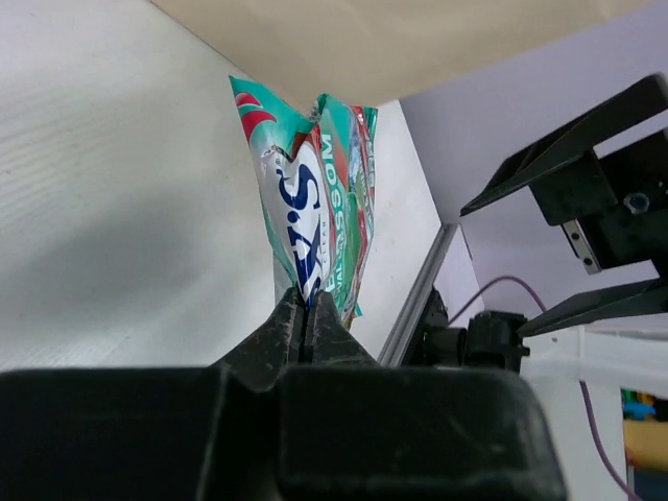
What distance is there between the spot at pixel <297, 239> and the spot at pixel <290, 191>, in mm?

16 mm

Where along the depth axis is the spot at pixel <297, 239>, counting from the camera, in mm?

134 mm

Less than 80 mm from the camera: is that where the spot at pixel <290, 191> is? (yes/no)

No

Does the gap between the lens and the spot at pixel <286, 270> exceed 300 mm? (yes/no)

No

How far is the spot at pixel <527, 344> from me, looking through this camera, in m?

0.522 m

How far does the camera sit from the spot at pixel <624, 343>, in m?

0.481 m

